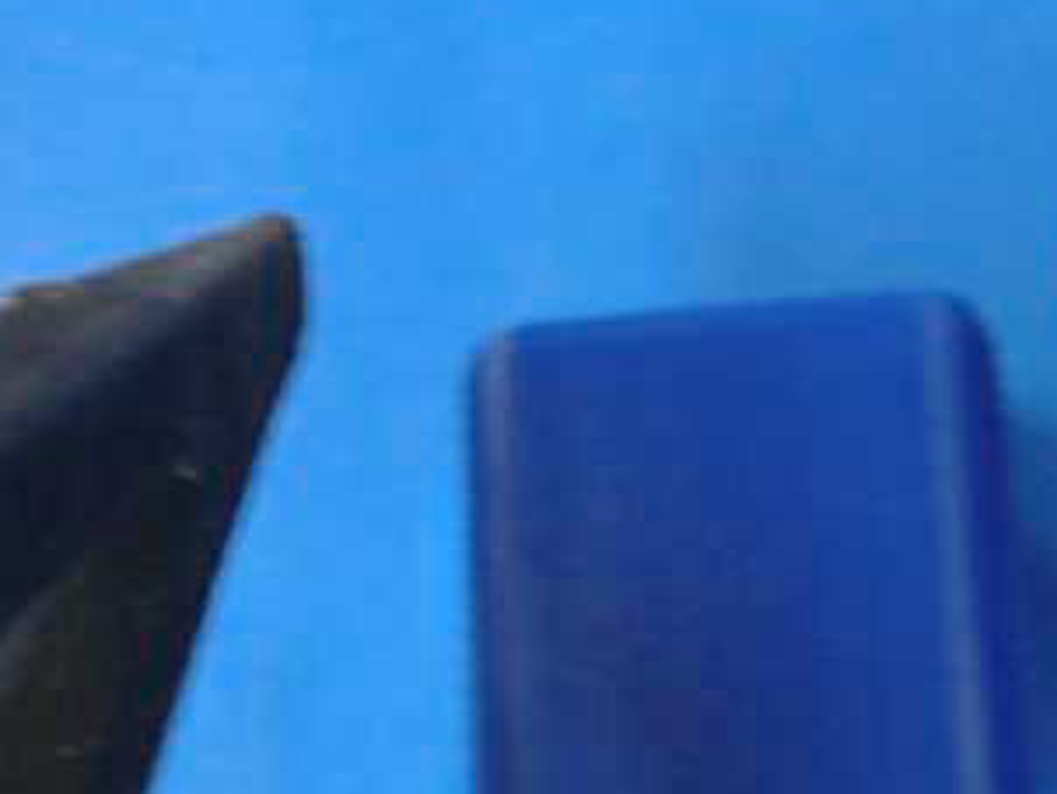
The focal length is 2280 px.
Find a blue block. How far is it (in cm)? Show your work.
Location: (743, 589)
Edge pixels: (473, 616), (1011, 580)
Apparent size = sqrt((1011 - 473)^2 + (616 - 580)^2) = 539 px
Real size: about 3.6 cm
Depth = focal length * real size / apparent size = 2280 * 3.6 / 539 = 15.2 cm
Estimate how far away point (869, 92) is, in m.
0.213
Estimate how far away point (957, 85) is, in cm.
21.2
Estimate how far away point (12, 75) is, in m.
0.226
